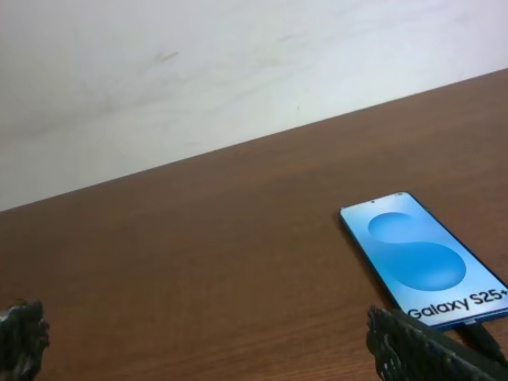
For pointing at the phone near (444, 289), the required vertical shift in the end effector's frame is down.
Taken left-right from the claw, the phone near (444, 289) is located 17.4 centimetres right.
